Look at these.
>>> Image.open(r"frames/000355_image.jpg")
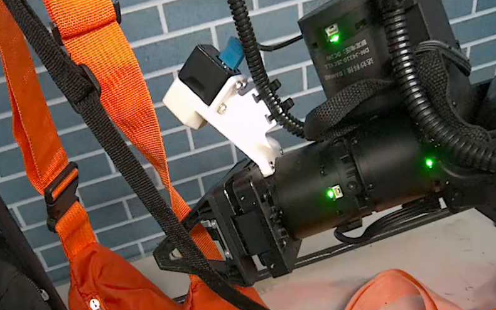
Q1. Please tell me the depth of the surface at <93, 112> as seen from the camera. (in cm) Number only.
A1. 22.0

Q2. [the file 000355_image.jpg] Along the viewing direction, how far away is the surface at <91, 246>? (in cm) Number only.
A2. 36.1

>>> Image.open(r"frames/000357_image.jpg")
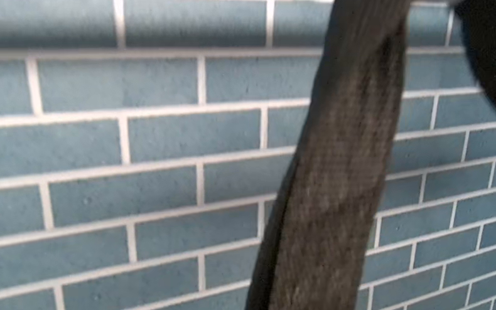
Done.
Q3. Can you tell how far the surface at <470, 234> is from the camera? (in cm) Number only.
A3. 56.5

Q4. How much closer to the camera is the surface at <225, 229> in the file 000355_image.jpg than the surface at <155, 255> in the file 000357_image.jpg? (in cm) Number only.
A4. 10.7

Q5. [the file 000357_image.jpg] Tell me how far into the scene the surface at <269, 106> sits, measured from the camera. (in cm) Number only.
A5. 38.0

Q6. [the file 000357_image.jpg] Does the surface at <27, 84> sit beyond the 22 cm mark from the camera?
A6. Yes

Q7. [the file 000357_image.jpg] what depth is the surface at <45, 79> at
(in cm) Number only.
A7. 29.2

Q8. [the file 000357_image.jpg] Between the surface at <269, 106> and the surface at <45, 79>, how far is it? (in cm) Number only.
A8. 18.2

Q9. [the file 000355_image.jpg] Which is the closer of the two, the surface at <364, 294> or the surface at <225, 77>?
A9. surface at <225, 77>

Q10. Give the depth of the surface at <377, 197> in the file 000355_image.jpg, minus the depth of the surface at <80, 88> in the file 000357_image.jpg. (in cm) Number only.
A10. -7.2

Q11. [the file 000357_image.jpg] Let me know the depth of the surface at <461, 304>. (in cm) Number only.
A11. 59.4

